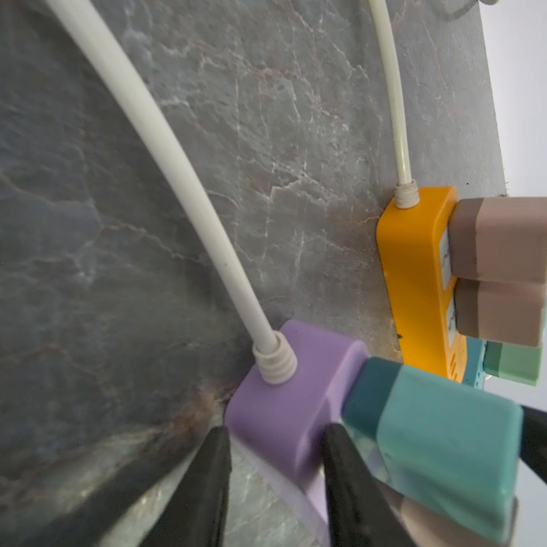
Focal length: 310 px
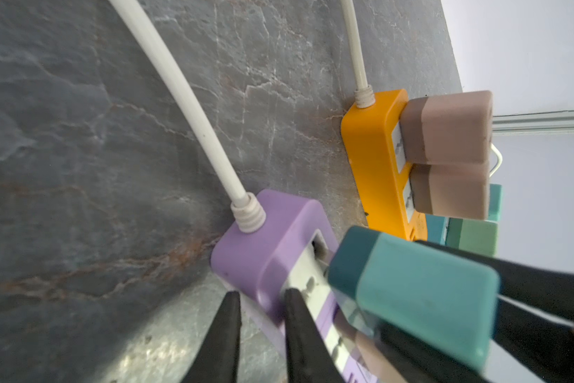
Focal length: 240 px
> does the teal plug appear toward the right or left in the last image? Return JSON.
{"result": "right"}
